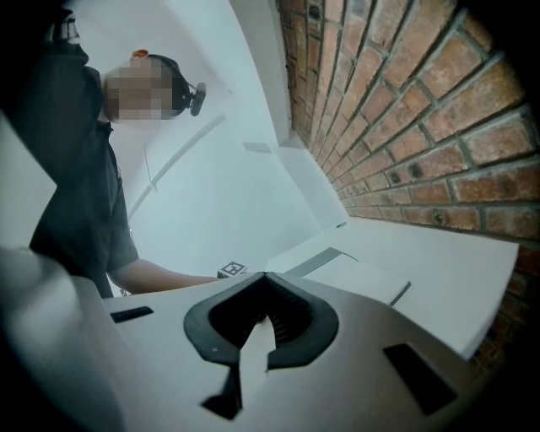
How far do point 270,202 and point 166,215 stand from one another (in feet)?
4.056

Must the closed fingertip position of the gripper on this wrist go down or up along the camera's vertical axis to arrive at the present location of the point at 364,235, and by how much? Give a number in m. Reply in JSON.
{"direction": "down", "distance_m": 0.034}

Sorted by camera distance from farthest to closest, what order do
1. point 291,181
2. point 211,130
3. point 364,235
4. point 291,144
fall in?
point 211,130
point 291,181
point 291,144
point 364,235

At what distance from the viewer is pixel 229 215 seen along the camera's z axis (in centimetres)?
108.4

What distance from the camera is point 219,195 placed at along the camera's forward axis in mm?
1107

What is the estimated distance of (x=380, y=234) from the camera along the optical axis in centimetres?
34.2

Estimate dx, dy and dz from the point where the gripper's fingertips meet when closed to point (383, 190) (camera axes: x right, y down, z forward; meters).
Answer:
(0.380, -0.126, 0.219)

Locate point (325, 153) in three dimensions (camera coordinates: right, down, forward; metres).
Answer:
(0.296, -0.305, 0.594)

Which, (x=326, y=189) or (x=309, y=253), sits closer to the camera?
(x=309, y=253)

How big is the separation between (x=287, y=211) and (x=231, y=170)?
2.004 feet

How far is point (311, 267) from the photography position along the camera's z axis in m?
0.431

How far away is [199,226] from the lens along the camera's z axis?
1.157 m

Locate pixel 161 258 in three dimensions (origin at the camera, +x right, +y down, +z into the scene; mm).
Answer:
(-1369, 591, 1308)

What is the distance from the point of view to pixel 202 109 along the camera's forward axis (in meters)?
1.111

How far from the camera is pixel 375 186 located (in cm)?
36.2

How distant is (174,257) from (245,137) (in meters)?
1.491

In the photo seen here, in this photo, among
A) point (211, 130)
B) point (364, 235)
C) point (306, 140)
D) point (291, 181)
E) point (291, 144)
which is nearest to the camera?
point (364, 235)

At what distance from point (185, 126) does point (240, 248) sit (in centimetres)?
149.0

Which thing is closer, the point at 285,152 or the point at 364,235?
the point at 364,235

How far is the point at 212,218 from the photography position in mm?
1124

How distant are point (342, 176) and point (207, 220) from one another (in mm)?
1128

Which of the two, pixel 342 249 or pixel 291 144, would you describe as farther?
pixel 291 144

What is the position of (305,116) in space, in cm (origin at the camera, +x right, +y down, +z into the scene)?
(18.4, -47.8, 53.4)

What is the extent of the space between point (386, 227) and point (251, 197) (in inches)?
35.46

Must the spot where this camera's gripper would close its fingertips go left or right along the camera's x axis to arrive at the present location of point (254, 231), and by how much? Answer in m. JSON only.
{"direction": "left", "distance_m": 0.105}

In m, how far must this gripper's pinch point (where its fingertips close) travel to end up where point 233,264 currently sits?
0.286

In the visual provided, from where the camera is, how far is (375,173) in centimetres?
32.8
